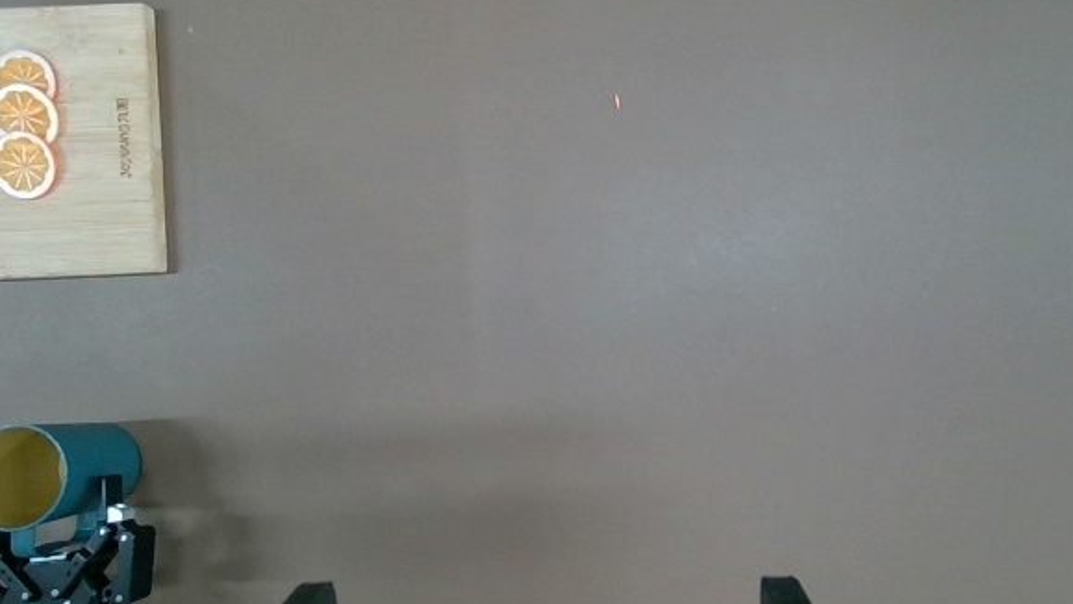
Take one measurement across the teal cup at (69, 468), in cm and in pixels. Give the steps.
Real size ≈ 7.4 cm
Opposite edges: (69, 425), (71, 514)
Size in the image = √((71 - 69)² + (514 - 425)²) = 89 px
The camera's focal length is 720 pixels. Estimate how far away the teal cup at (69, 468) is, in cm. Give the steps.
Depth = focal length × real size / size in the image = 720 × 7.4 / 89 = 59.9 cm
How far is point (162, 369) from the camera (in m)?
0.649
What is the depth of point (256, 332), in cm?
64.6
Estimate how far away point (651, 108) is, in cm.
63.1
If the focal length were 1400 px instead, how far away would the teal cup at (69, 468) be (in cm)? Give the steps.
Depth = focal length × real size / size in the image = 1400 × 7.4 / 89 = 116.4 cm
